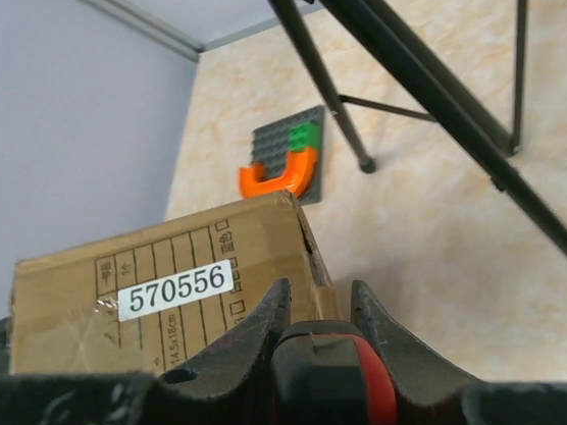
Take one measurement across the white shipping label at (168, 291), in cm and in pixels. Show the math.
Real size ≈ 6.0 cm
Opposite edges: (117, 307), (231, 273)
Apparent size = √((231 - 117)² + (307 - 273)²) = 119 px
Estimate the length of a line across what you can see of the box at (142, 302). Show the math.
Real size ≈ 17.1 cm
Opposite edges: (10, 339), (319, 254)
Apparent size = √((319 - 10)² + (339 - 254)²) = 320 px
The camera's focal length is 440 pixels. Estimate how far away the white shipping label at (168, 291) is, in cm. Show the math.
Depth = focal length × real size / apparent size = 440 × 6.0 / 119 = 22.2 cm
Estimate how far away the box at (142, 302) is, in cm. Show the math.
Depth = focal length × real size / apparent size = 440 × 17.1 / 320 = 23.5 cm
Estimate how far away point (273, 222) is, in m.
0.26
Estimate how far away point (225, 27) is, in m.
0.75
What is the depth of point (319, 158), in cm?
55.1
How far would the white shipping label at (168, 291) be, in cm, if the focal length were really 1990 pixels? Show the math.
Depth = focal length × real size / apparent size = 1990 × 6.0 / 119 = 100.3 cm
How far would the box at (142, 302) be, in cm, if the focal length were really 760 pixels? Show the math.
Depth = focal length × real size / apparent size = 760 × 17.1 / 320 = 40.6 cm
